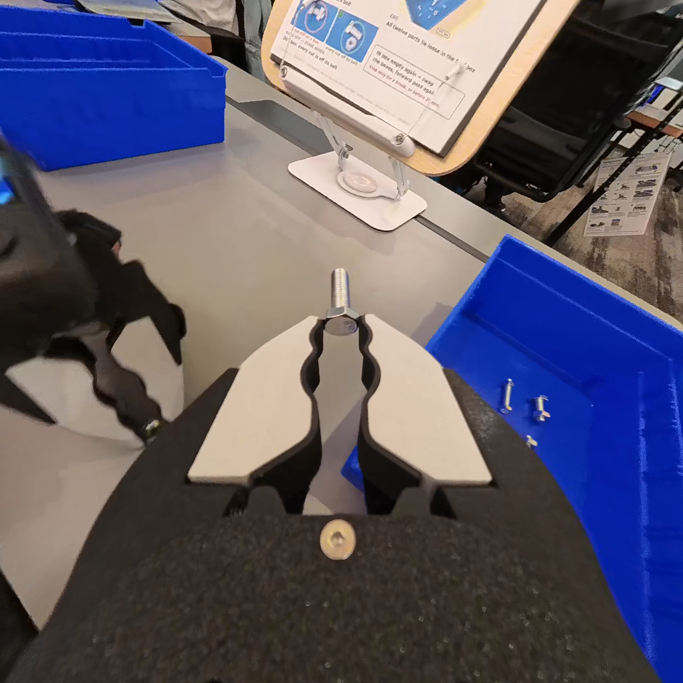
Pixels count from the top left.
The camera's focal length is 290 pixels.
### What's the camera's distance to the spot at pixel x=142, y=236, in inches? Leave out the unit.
13.2

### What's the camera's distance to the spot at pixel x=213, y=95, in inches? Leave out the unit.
17.3

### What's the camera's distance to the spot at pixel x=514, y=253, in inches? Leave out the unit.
12.5

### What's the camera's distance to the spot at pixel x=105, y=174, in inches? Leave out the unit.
15.1

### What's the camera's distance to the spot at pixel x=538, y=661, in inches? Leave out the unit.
1.5

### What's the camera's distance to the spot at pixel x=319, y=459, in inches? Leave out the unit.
3.2

